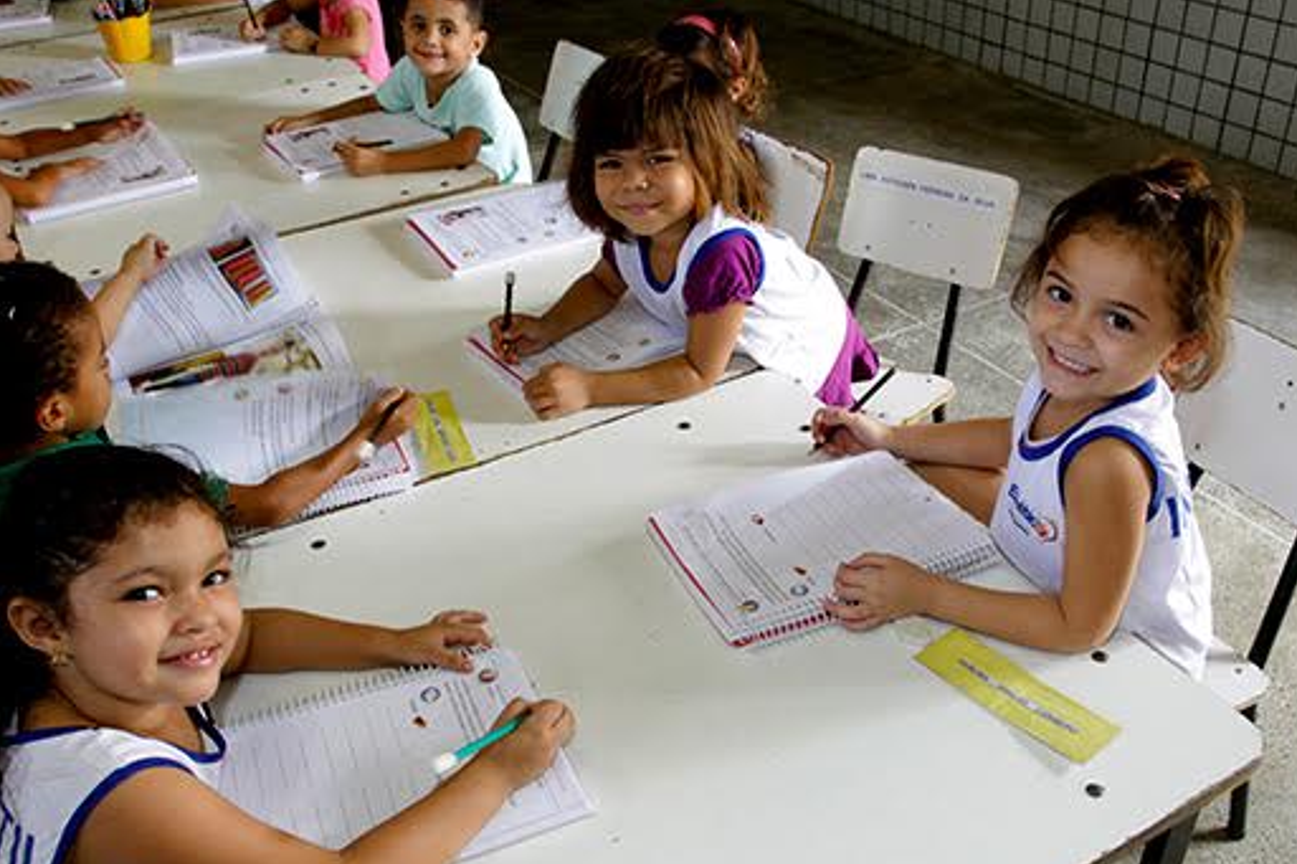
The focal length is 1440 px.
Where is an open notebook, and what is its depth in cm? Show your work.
Pixel: (386, 753)
Endpoints: (226, 761), (566, 756)
Apparent size = √((566 − 226)² + (761 − 756)²) = 340 px
Actual size ≈ 27.7 cm
Distance from the camera = focal length × actual size ÷ apparent size = 1440 × 27.7 ÷ 340 = 117.3 cm
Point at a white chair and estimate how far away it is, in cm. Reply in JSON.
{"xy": [1295, 477], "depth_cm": 156.5}
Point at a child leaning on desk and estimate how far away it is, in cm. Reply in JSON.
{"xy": [155, 817], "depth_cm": 101.0}
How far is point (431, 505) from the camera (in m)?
1.500
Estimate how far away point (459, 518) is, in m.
1.475
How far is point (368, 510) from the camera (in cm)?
149.4
